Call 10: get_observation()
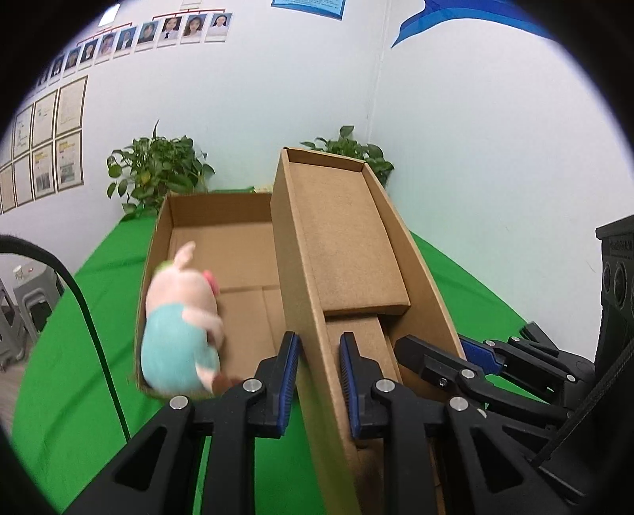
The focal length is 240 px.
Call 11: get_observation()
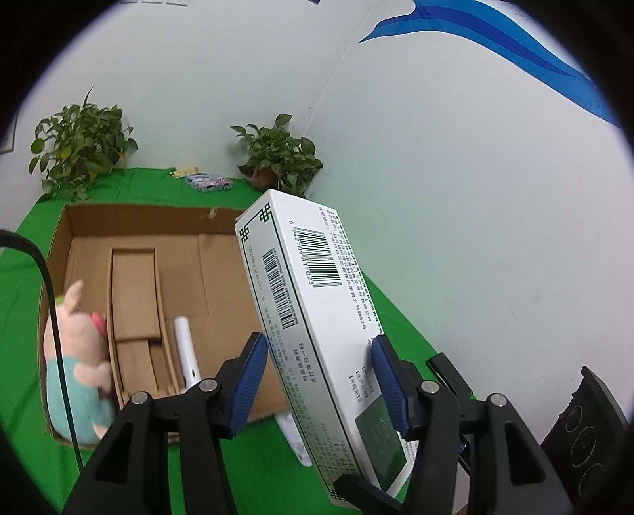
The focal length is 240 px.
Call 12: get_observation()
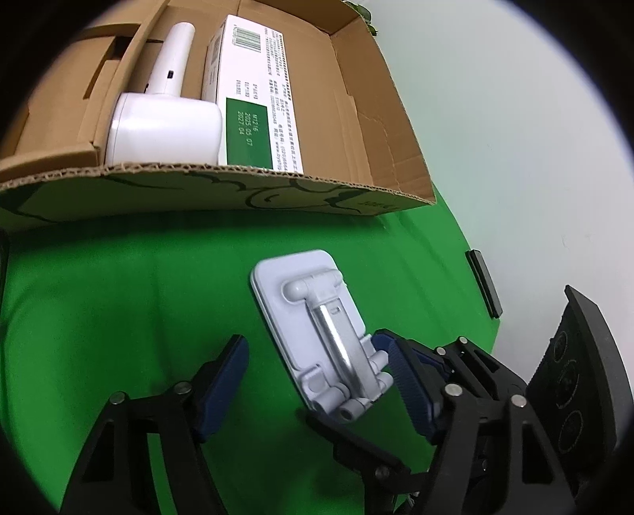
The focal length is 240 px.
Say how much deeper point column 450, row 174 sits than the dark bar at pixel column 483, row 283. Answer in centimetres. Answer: 10.2 cm
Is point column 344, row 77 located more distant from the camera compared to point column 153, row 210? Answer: yes
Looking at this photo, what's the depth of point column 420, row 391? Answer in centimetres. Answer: 7.6 cm
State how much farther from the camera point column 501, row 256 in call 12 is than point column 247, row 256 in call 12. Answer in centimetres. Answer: 33.3 cm
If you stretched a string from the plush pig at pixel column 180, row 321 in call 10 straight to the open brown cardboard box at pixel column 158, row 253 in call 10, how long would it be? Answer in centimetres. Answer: 18.9 cm
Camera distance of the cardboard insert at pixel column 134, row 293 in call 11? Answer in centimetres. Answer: 27.1 cm
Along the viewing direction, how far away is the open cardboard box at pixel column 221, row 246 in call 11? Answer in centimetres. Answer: 45.3 cm
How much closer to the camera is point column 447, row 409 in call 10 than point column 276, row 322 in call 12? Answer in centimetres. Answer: 7.2 cm
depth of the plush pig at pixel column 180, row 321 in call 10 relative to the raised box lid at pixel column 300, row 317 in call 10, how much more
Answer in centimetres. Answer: 10.3 cm
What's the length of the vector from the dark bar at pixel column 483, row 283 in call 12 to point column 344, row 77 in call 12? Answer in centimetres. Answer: 47.6 cm
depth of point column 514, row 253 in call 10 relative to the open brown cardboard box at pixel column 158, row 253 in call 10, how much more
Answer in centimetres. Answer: 21.6 cm
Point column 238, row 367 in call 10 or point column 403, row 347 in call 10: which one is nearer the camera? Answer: point column 403, row 347 in call 10
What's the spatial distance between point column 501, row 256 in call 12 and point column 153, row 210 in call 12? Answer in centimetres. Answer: 66.6 cm
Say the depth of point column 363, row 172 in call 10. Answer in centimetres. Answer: 20.7 cm
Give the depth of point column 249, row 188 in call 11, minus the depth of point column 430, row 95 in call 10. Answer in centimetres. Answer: 39.7 cm
